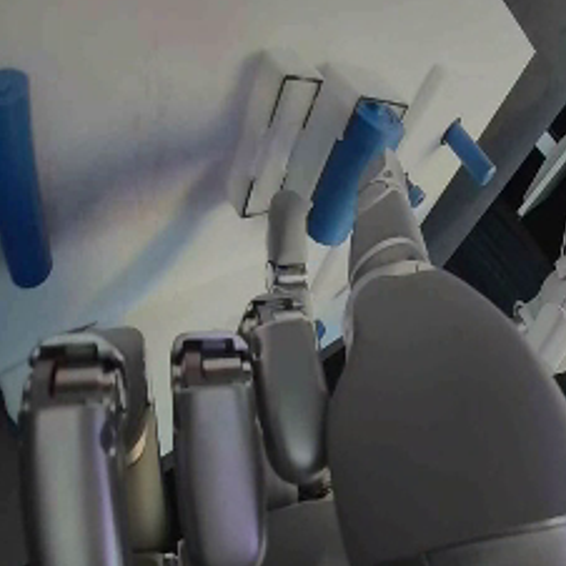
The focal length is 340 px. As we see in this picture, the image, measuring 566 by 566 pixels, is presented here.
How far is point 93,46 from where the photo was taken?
76mm

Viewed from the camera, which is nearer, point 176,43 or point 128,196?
point 176,43

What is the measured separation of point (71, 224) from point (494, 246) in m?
2.201

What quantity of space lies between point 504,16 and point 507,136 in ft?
0.780

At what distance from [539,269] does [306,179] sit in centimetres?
235.5

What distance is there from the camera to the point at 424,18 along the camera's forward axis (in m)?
0.136

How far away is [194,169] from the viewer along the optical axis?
12.7cm

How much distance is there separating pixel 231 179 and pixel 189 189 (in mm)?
19

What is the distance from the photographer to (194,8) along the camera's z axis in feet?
0.280

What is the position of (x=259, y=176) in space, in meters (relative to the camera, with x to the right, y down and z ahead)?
(-0.010, -0.034, 0.135)

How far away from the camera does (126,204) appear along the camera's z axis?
11.7cm

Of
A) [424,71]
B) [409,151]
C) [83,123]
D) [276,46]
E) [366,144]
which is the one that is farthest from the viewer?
[409,151]

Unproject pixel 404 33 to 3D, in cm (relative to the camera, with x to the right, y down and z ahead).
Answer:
(5.3, -9.6, 13.6)

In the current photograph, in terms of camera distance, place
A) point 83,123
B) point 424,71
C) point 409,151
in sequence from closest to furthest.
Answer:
point 83,123 < point 424,71 < point 409,151

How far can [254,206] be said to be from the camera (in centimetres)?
14.5

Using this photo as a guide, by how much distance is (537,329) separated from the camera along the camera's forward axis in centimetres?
27.4

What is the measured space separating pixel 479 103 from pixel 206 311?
0.811 ft

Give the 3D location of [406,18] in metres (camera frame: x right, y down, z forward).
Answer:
(0.053, -0.099, 0.131)

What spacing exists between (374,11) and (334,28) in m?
0.021

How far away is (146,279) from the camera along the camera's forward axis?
0.494 feet

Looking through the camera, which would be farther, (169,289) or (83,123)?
(169,289)

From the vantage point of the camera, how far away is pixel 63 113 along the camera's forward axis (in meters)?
0.082

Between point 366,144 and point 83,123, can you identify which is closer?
point 83,123
